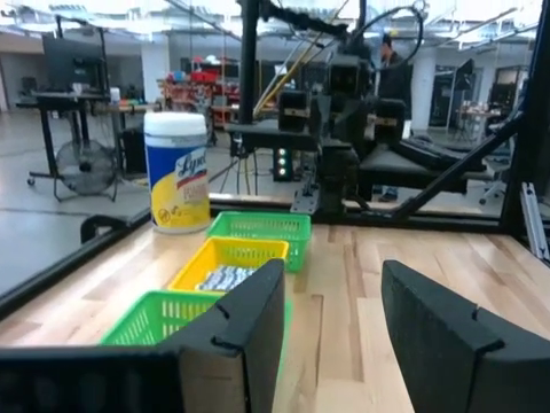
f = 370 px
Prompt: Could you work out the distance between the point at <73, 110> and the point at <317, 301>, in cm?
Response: The distance is about 382.0 cm.

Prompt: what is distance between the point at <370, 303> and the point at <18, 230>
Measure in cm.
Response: Estimated: 323.2 cm.

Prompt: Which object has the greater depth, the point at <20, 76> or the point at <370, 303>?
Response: The point at <20, 76>, I'd say.

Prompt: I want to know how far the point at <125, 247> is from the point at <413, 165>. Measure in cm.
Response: I get 83.9 cm.

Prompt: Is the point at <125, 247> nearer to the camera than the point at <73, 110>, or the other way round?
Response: Closer: the point at <125, 247>

